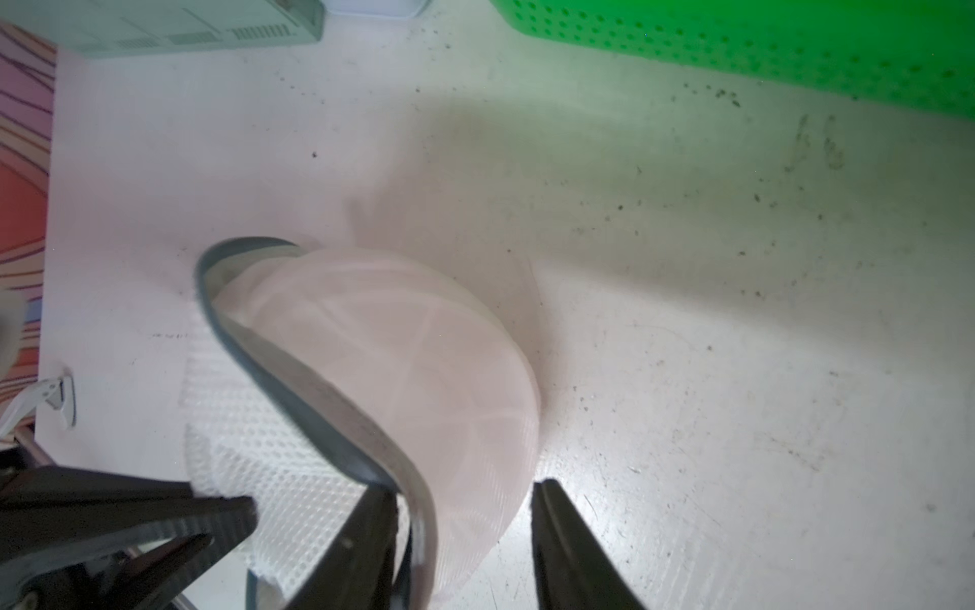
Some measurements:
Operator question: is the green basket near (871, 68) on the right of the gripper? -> yes
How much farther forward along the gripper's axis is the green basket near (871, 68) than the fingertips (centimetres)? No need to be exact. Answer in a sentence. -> The forward distance from the fingertips along the tool axis to the green basket near (871, 68) is 8 centimetres.
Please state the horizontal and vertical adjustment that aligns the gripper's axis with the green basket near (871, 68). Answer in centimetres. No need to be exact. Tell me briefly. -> Go 14 centimetres right and 10 centimetres up.
